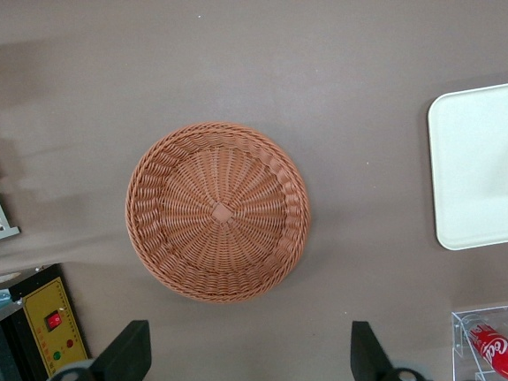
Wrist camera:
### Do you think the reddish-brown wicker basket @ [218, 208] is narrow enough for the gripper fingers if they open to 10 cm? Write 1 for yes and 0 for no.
0

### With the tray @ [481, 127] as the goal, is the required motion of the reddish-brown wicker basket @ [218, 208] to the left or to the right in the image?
Right.

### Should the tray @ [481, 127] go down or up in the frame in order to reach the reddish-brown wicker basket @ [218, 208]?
Down.

